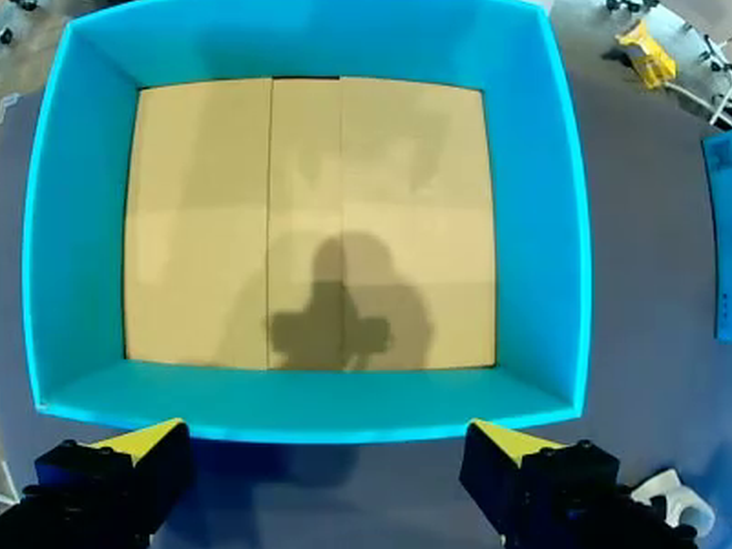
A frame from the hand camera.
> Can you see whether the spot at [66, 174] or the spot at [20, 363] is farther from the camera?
spot at [20, 363]
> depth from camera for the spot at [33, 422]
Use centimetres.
30.3
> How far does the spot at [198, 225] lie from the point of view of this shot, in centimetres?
32.7
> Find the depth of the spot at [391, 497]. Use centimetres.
34.5
